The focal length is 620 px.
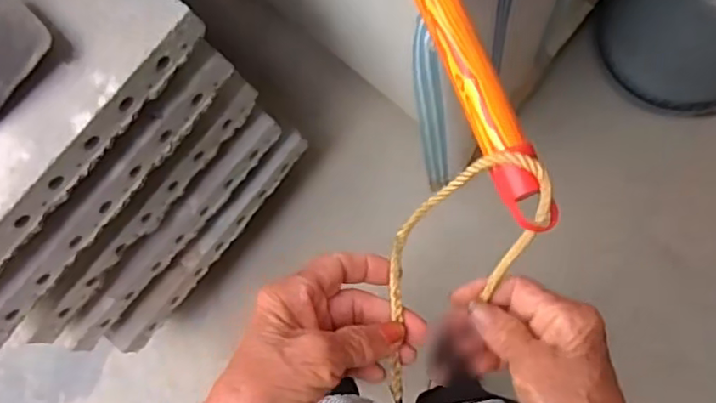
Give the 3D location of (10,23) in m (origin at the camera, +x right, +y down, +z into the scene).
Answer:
(-0.369, -0.188, 0.657)

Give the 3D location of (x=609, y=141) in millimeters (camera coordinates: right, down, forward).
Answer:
(437, -103, 1096)

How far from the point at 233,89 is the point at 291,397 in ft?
2.112

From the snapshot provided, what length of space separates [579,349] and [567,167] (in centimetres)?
82.1

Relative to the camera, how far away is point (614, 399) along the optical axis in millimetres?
316

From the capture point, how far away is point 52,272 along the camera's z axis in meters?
0.773

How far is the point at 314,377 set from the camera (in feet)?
0.947

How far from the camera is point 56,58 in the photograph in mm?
676

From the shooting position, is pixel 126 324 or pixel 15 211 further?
pixel 126 324

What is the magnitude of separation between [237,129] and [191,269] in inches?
11.20

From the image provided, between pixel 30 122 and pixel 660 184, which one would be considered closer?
pixel 30 122

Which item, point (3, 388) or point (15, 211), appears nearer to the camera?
point (15, 211)

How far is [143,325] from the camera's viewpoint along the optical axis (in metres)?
1.068

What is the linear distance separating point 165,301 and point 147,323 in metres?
0.051

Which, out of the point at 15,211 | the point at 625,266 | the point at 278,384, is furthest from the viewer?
the point at 625,266

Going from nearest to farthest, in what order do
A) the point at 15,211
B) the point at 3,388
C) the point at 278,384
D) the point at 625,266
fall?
1. the point at 278,384
2. the point at 15,211
3. the point at 625,266
4. the point at 3,388

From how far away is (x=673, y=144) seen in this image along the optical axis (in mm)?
1071

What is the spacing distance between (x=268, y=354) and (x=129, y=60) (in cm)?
48.3

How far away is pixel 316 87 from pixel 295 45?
9.4 centimetres

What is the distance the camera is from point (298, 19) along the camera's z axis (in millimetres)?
1230

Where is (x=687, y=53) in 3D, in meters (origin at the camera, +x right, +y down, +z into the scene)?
(0.539, -0.240, 1.040)

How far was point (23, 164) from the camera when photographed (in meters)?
0.649

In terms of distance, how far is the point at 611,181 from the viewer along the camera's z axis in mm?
1074
